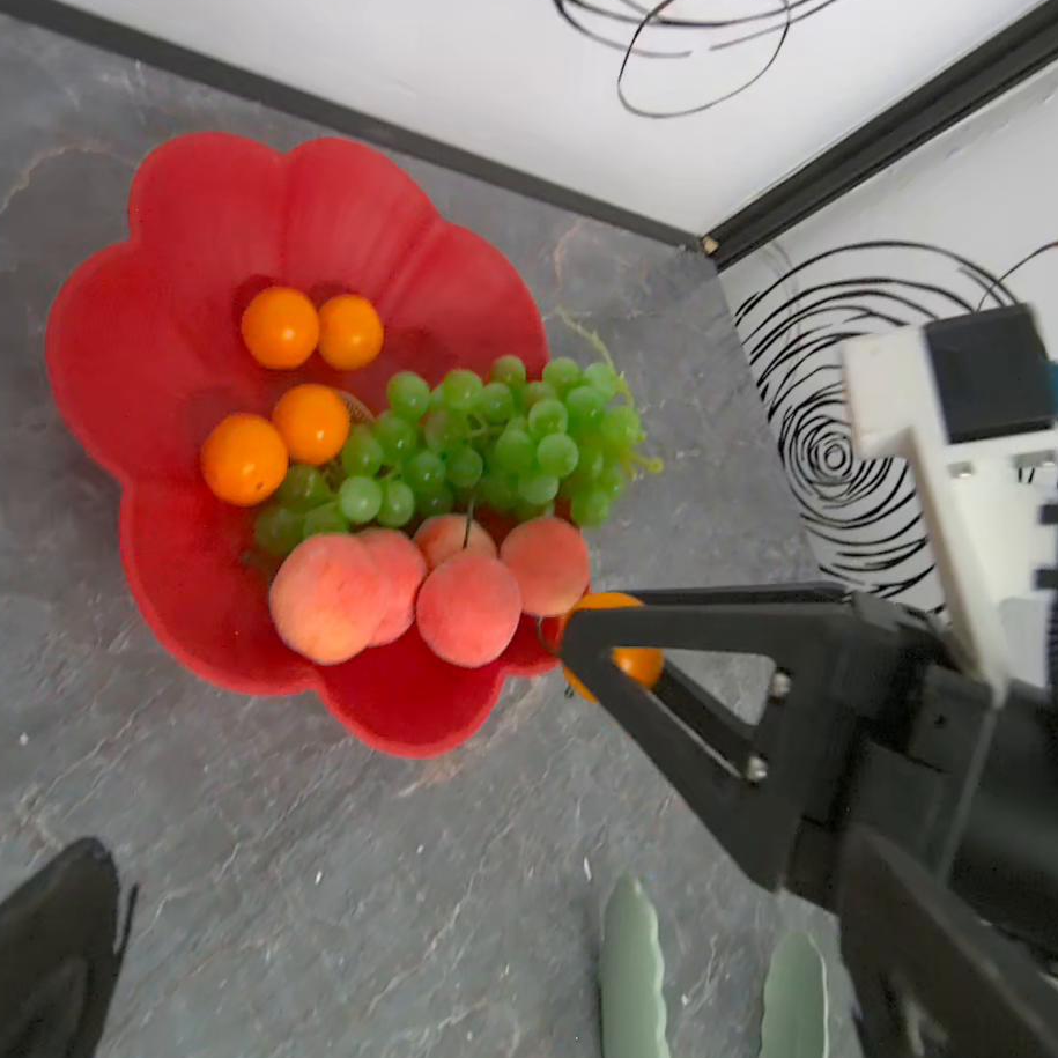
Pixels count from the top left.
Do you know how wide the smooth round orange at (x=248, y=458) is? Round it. 3 cm.
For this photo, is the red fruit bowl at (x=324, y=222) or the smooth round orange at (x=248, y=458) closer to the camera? The smooth round orange.
